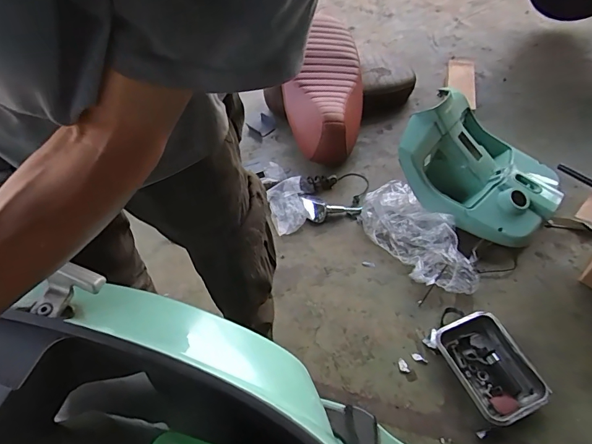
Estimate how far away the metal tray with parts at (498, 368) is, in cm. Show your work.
Edges: (455, 320), (527, 416)
Physical size ~ 30.9 cm
Apparent size = sqrt((527 - 455)**2 + (416 - 320)**2) = 120 px
Focal length ~ 420 px
Depth = focal length * physical size / apparent size = 420 * 30.9 / 120 = 108.2 cm
